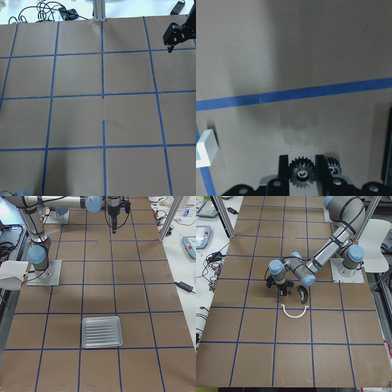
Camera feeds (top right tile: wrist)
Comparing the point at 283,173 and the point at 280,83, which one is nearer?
the point at 283,173

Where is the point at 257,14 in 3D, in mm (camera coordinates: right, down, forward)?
(-30, -70, 159)

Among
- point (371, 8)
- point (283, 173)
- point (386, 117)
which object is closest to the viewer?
point (283, 173)

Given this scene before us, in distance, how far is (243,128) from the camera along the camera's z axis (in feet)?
0.613

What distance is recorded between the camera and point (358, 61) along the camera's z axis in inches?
6.82

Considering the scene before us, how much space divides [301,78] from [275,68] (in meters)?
0.026

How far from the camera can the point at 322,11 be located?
0.526 ft

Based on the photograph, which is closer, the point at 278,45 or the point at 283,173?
the point at 283,173

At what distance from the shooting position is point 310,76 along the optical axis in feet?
0.575

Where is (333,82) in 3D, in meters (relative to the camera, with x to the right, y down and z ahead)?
(0.036, -0.014, 0.178)

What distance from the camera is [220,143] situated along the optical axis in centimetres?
19.0

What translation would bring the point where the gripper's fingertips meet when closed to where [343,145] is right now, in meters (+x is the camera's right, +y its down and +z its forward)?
(0.044, -0.009, 0.036)

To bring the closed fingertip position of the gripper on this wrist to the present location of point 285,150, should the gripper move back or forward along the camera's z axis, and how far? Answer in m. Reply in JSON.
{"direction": "forward", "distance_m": 0.035}

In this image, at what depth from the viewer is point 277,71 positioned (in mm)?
173

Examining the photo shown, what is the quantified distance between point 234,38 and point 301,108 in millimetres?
87

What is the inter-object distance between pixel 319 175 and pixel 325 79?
0.285ft

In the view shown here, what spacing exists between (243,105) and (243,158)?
2.32 inches

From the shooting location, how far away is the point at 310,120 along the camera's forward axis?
0.614 ft

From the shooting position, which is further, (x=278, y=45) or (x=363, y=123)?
(x=363, y=123)

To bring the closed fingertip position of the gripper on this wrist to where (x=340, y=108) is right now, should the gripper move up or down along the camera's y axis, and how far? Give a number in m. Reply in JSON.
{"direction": "up", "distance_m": 0.048}

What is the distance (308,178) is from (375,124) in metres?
0.100

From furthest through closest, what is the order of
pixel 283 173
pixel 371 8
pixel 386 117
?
pixel 386 117, pixel 371 8, pixel 283 173

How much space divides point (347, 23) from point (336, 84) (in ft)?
0.173

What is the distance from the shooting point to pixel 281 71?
0.173m

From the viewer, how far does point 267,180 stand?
0.377ft

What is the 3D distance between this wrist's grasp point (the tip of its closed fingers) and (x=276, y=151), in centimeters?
4.3

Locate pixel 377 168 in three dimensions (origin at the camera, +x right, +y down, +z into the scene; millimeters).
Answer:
(89, 76, 205)
